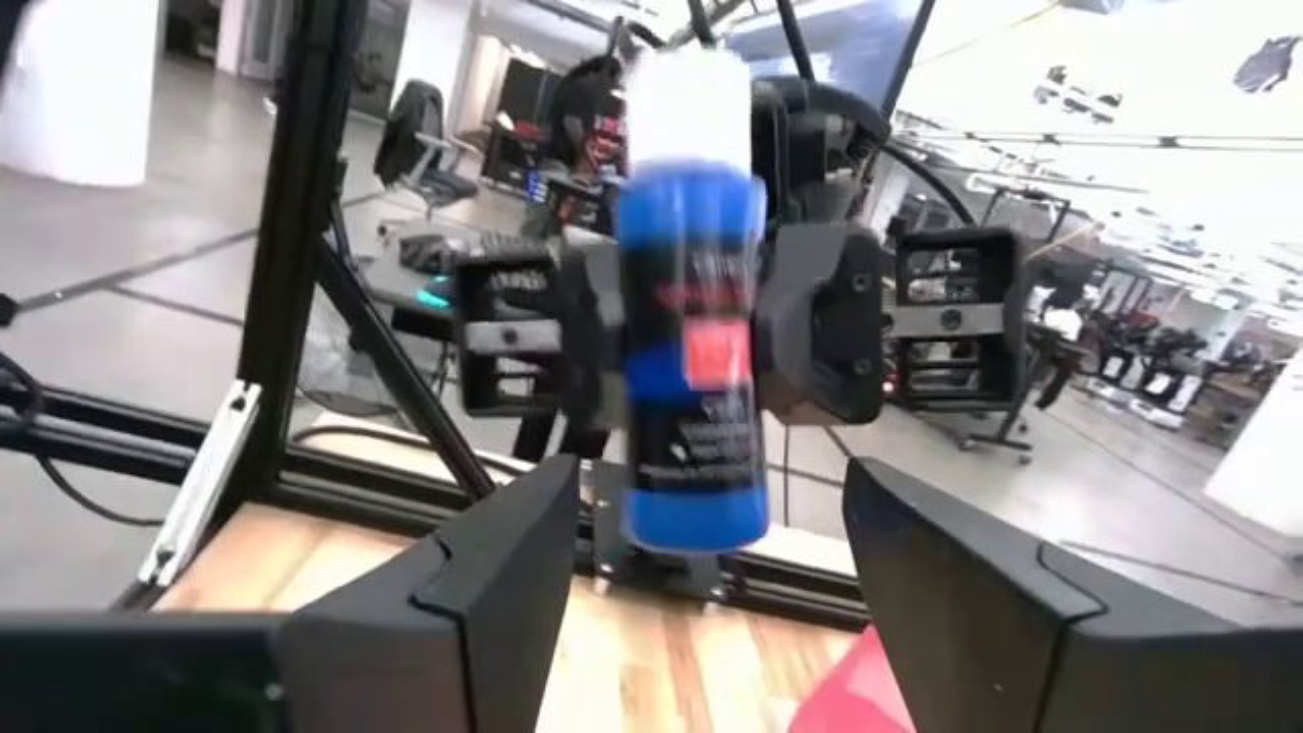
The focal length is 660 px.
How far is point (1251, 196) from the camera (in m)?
4.42
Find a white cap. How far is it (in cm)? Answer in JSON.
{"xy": [689, 82], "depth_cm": 13.0}
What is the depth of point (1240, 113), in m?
4.30
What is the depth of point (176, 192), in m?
4.28
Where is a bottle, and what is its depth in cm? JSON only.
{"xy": [689, 220], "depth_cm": 12.6}
